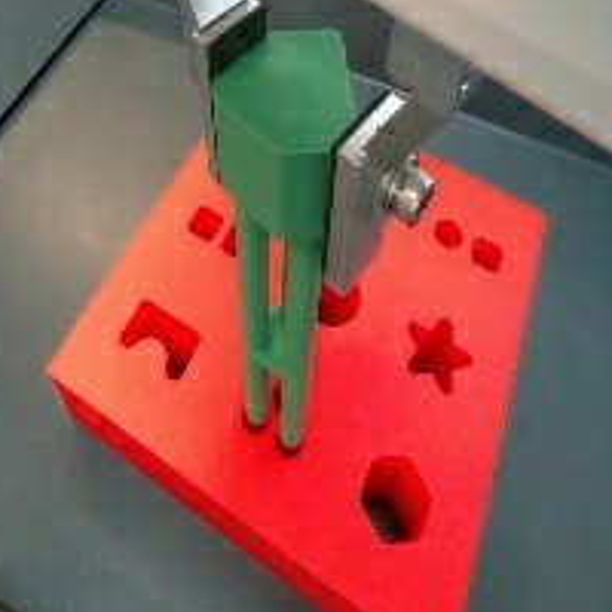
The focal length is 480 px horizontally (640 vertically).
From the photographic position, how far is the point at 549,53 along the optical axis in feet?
0.222

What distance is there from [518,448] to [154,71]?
37.7 centimetres

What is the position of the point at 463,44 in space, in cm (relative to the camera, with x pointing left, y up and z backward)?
(-2.4, 3.0, -7.4)

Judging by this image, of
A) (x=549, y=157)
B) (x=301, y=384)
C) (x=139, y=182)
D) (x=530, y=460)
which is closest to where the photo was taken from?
(x=301, y=384)

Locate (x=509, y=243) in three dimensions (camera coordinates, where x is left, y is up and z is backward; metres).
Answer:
(-0.129, 0.030, -0.315)

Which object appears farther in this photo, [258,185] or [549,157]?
[549,157]

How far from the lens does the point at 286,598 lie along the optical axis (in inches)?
10.18

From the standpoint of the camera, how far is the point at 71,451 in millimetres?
278

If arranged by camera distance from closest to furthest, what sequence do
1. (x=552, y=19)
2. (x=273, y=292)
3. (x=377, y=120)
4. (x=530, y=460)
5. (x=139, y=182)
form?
(x=552, y=19) < (x=377, y=120) < (x=273, y=292) < (x=530, y=460) < (x=139, y=182)

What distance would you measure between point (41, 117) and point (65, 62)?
59mm

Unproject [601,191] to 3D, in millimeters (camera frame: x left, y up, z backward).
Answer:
(-244, 72, -417)

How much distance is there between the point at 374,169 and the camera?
0.110m

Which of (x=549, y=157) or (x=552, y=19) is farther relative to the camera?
(x=549, y=157)

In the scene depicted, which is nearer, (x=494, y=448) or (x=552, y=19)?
(x=552, y=19)

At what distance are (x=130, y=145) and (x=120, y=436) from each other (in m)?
0.212

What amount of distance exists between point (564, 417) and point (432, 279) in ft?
0.380

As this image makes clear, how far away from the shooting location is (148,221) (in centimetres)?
29.6

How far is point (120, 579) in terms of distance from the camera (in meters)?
0.253

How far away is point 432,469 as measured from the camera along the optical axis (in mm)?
247

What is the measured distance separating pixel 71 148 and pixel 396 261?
0.275 meters

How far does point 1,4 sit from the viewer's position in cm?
39.3

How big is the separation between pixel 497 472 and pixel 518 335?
6.7cm

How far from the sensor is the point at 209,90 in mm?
127
